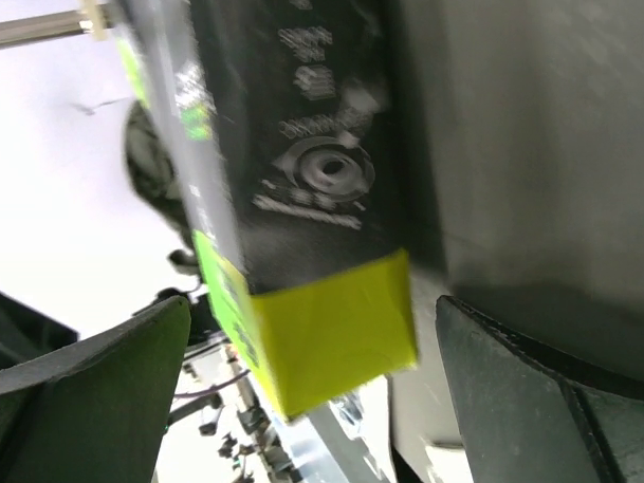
For this image, is the camera closer to the spot at x=364, y=51 or not, when compared with the spot at x=75, y=207? (Y/N) Answer: Y.
Where along the depth axis is the spot at x=96, y=363, counting from the camera? Answer: 0.086m.
I'm trying to tell which is farther from the camera, the spot at x=102, y=245 or the spot at x=533, y=478. Answer: The spot at x=102, y=245.
Estimate the distance from the camera to the spot at x=493, y=302. Answer: 0.128m.
Using depth, how far is the spot at x=493, y=302 from the spot at x=533, y=478? Answer: 0.055m.
Based on this photo, what's the distance between the spot at x=534, y=91 and the spot at x=364, y=51? Answer: 0.044m.
